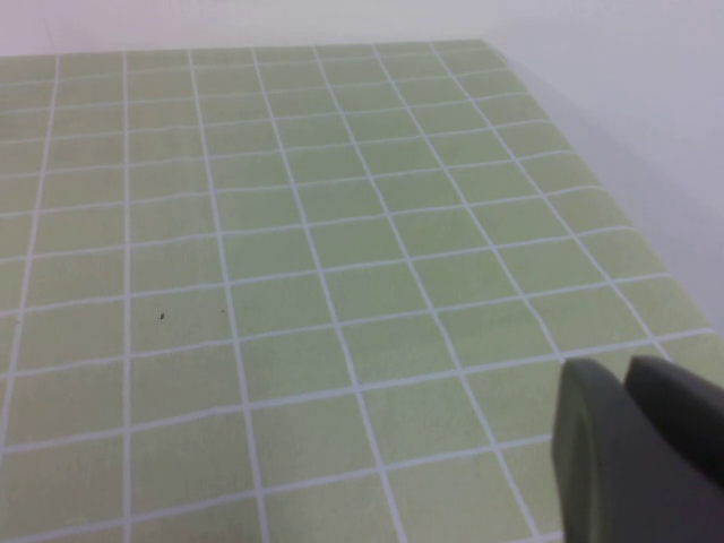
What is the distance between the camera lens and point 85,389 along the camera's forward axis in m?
0.289

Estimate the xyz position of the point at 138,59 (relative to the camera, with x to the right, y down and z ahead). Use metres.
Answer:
(-0.160, -0.165, 0.515)

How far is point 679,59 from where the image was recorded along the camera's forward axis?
57.2cm

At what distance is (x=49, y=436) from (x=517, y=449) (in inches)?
7.37

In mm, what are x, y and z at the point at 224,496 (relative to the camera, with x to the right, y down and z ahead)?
(-48, 81, 256)

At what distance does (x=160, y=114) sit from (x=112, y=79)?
62 mm

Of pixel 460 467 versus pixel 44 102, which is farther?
pixel 44 102

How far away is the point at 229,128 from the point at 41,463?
25.6 cm

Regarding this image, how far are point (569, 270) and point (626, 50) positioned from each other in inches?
11.63

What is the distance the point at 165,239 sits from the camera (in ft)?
1.196

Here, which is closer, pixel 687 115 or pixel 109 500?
pixel 109 500

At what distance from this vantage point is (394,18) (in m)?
0.540

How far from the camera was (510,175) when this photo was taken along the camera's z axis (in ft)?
1.388

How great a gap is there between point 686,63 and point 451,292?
0.376 m

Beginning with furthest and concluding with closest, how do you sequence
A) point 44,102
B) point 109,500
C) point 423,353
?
point 44,102 > point 423,353 > point 109,500

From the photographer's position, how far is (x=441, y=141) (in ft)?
1.474

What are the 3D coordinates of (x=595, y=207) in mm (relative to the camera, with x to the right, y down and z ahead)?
(143, -42, 403)

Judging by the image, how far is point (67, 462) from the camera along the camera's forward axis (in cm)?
26.4

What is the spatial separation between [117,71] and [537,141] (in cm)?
30.3

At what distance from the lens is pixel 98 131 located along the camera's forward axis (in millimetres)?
439

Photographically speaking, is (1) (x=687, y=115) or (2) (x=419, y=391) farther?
(1) (x=687, y=115)

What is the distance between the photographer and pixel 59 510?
0.817ft

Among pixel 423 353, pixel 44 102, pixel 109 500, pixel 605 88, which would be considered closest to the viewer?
pixel 109 500
